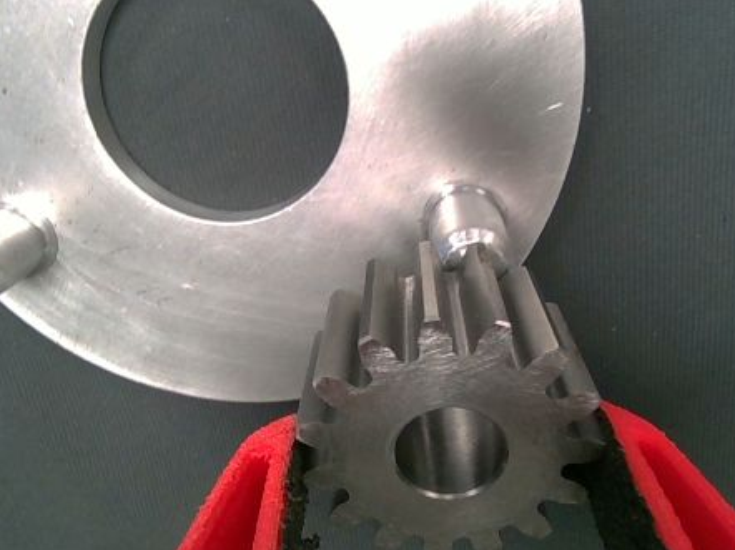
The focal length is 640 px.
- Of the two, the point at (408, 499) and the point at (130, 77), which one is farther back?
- The point at (130, 77).
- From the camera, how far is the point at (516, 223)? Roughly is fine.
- About 127 millimetres.
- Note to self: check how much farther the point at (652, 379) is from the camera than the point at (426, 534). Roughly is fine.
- About 55 millimetres.
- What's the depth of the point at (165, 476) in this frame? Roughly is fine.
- About 166 millimetres.
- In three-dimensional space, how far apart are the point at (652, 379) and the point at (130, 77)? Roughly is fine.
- About 131 millimetres.
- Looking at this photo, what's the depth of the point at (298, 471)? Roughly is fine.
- About 84 millimetres.
